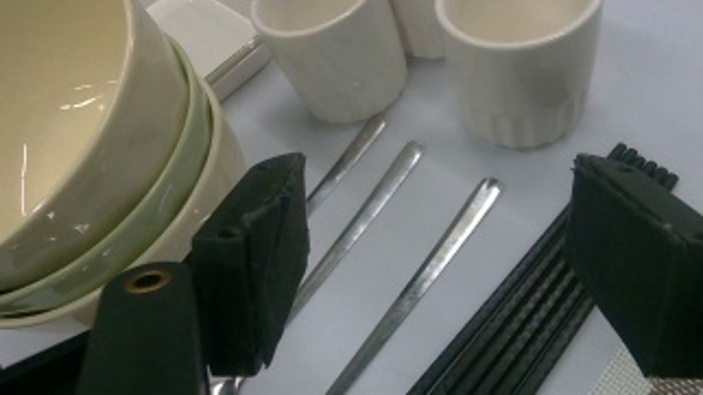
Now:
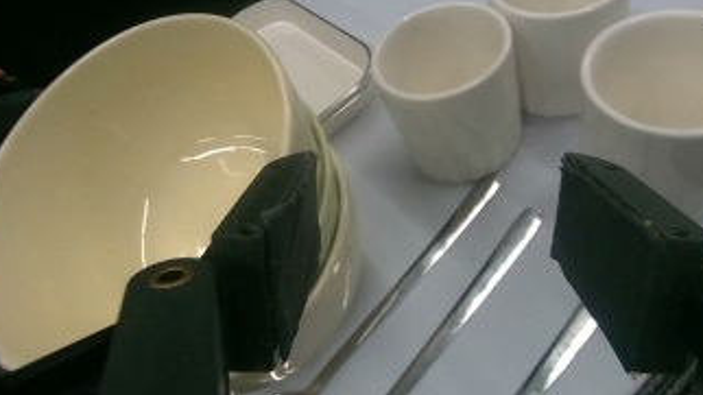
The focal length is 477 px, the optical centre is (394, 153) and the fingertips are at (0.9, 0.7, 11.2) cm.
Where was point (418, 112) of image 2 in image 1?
[300, 55]
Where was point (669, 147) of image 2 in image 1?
[512, 62]
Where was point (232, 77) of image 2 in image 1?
[102, 18]
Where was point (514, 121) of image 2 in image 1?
[397, 63]
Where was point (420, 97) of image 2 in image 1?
[291, 33]
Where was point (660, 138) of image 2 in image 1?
[503, 52]
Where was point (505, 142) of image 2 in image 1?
[389, 83]
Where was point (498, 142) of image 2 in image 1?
[381, 82]
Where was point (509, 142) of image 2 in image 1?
[394, 83]
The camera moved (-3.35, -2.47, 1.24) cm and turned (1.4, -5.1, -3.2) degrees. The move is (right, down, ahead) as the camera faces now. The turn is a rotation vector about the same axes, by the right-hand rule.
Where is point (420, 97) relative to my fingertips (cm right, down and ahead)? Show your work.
In image 1: (291, 33)
Lens distortion: small
With the camera's turn undone = (291, 33) rotated by (-1.4, 5.1, 3.2) degrees = (342, 43)
Parallax in x = 342 − 420 = -78 px
Pixels from centre = 342 − 394 = -52 px
Depth = (focal length × move right − pixels from centre × move ahead) ÷ parallax = (477 × (-3.35) − (-52) × 1.24) ÷ (-78) = (-1597.95 − (-64.48)) ÷ (-78) = -1533.47 ÷ (-78) = 19.7 cm
Right of the camera = (x − centre x) × depth ÷ focal length = (420 − 394) × 19.7 ÷ 477 = 1.1 cm
Down from the camera = (y − centre y) × depth ÷ focal length = (97 − 153) × 19.7 ÷ 477 = -2.3 cm
From the fingertips = (right, down, depth) − fingertips = (1.1, -2.3, 19.7) − (0.9, 0.7, 11.2) = (0.2, -3.0, 8.5) cm
Between the fingers? no
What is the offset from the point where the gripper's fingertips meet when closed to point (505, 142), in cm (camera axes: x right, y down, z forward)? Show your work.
In image 1: (389, 83)
Lens distortion: small
With the camera's turn undone = (389, 83) rotated by (-1.4, 5.1, 3.2) degrees = (435, 96)
Parallax in x = 435 − 505 = -70 px
Pixels from centre = 435 − 394 = 41 px
Depth = (focal length × move right − pixels from centre × move ahead) ÷ parallax = (477 × (-3.35) − 41 × 1.24) ÷ (-70) = (-1597.95 − 50.84) ÷ (-70) = -1648.79 ÷ (-70) = 23.6 cm
Right of the camera = (x − centre x) × depth ÷ focal length = (505 − 394) × 23.6 ÷ 477 = 5.5 cm
Down from the camera = (y − centre y) × depth ÷ focal length = (142 − 153) × 23.6 ÷ 477 = -0.5 cm
From the fingertips = (right, down, depth) − fingertips = (5.5, -0.5, 23.6) − (0.9, 0.7, 11.2) = (4.6, -1.2, 12.4) cm
Between the fingers? no
